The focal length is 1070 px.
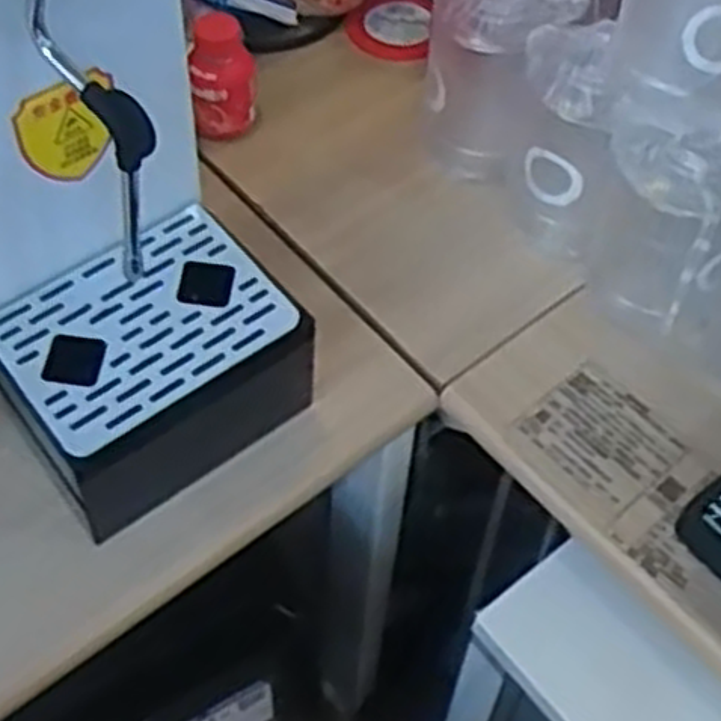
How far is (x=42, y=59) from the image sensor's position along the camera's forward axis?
1.842 feet

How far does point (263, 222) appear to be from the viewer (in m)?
0.88

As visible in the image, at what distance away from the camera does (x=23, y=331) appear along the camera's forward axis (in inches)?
26.70

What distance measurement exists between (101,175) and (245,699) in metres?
0.47

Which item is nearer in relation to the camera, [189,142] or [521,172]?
[189,142]

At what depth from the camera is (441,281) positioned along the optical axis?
856 millimetres

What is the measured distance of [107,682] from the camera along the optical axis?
2.772 ft

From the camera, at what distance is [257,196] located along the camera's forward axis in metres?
0.89

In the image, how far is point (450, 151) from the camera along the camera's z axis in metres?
0.93

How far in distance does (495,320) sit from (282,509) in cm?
22.3

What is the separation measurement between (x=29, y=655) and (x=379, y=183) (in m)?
0.47

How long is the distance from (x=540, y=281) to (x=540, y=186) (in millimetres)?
74

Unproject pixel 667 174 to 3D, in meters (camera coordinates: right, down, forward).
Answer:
(0.209, -0.129, 0.733)

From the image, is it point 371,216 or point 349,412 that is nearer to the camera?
point 349,412

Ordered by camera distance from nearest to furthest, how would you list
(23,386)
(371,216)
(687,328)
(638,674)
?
(23,386), (638,674), (687,328), (371,216)

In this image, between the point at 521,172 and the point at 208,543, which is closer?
the point at 208,543

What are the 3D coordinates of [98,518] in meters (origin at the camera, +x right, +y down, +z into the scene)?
(-0.170, 0.100, 0.699)

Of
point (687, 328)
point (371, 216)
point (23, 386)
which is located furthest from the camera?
point (371, 216)

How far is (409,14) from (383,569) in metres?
0.55

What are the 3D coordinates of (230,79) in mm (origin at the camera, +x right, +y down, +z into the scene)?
(-112, -243, 892)

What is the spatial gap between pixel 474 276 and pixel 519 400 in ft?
0.39

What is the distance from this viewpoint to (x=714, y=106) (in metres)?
0.73

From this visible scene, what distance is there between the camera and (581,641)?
2.459ft
